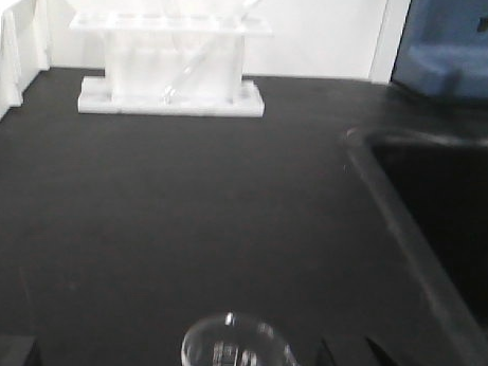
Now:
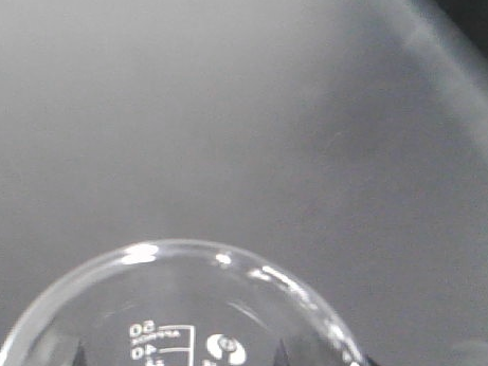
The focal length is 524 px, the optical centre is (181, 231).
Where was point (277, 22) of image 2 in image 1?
[286, 196]
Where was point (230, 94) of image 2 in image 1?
[248, 248]
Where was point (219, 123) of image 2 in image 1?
[239, 268]
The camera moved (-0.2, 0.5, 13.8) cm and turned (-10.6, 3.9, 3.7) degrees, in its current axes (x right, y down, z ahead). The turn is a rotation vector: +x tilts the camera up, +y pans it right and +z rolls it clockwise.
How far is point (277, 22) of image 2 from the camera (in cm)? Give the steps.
In image 1: (286, 196)
Lens distortion: small
Without the rotation = (286, 196) rotated by (10.6, -3.9, -3.7) degrees = (246, 91)
Disparity in y = 91 - 22 = 69 px
Pixels from centre = 91 - 231 = -140 px
Depth = (focal length * move down - pixels from centre * move ahead) / disparity = (524 * 0.5 - (-140) * 13.8) / 69 = (262 - (-1932)) / 69 = 2194 / 69 = 31.8 cm
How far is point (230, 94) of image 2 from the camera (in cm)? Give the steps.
In image 1: (248, 248)
Lens distortion: small
Without the rotation = (248, 248) rotated by (10.6, -3.9, -3.7) degrees = (210, 147)
Disparity in y = 147 - 94 = 53 px
Pixels from centre = 147 - 231 = -84 px
Depth = (focal length * move down - pixels from centre * move ahead) / disparity = (524 * 0.5 - (-84) * 13.8) / 53 = (262 - (-1159.2)) / 53 = 1421.2 / 53 = 26.8 cm
